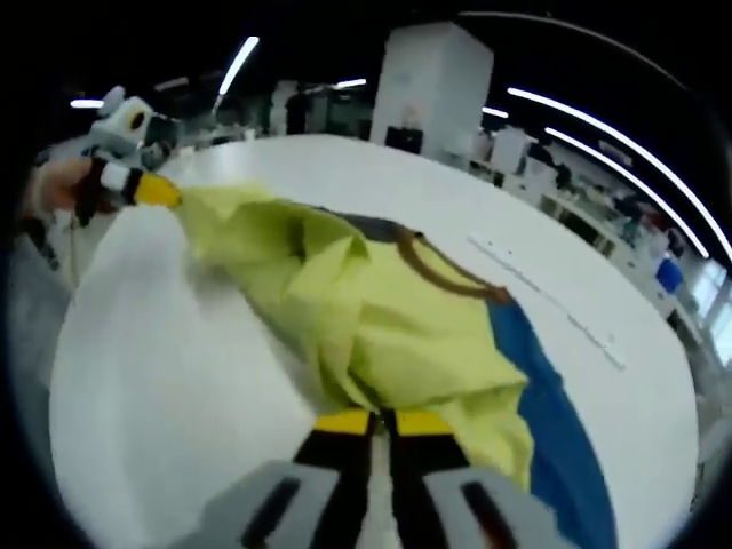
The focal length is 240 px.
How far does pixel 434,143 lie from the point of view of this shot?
About 2.257 m.
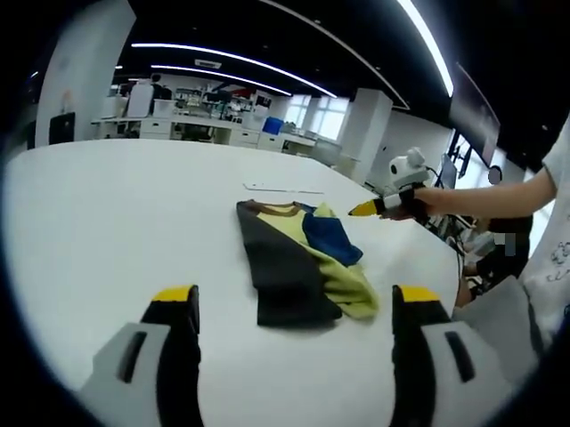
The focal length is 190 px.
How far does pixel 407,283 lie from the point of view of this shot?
About 0.329 m.
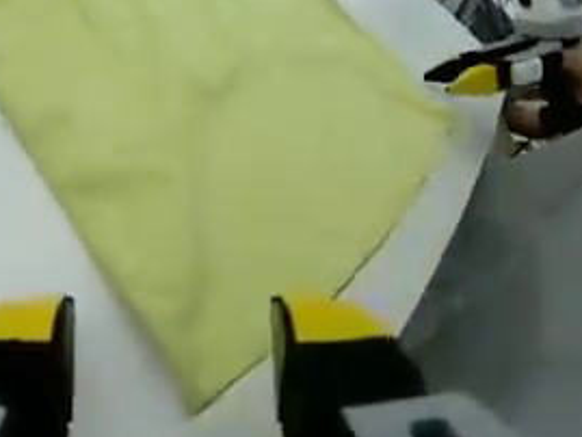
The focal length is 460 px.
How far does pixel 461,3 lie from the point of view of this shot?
About 1.996 m.
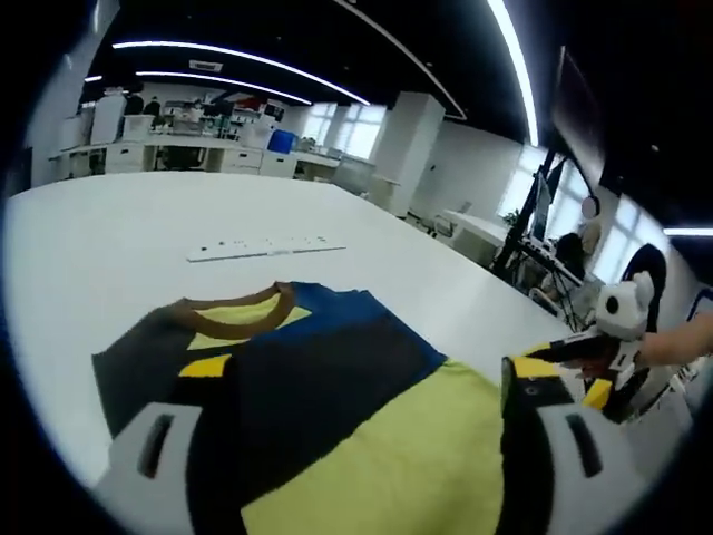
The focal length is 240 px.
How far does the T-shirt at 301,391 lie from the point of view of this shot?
About 0.167 m.
